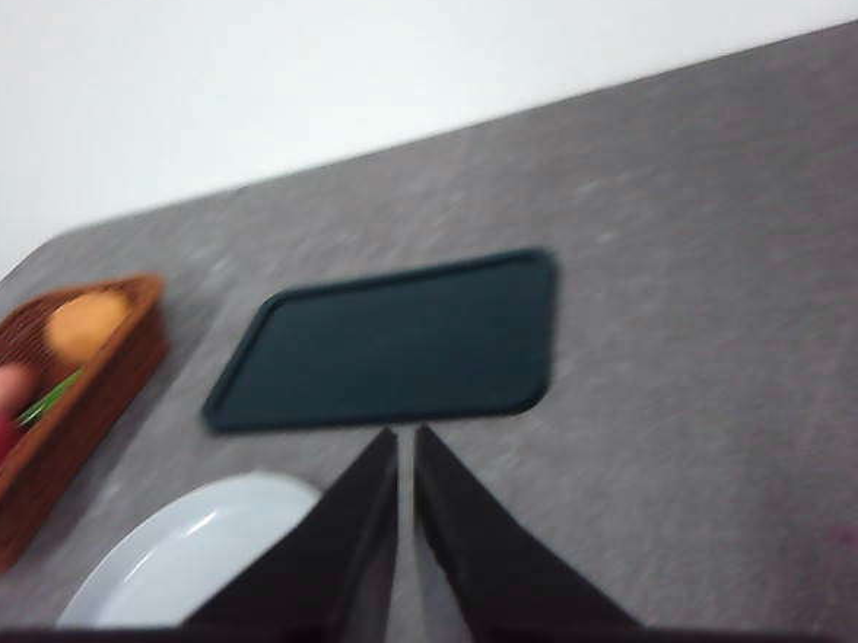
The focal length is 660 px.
Lining the jaws up with the grey plate at [187, 554] requires a translation of 131 mm left and 223 mm down.
The remaining forward travel before the fingers are even with the dark tray at [391, 344] is 334 mm.
For the fingers to line up with the dark tray at [391, 344], the hand should shift 8 mm left.
The depth of the grey plate at [187, 554] is 401 mm.
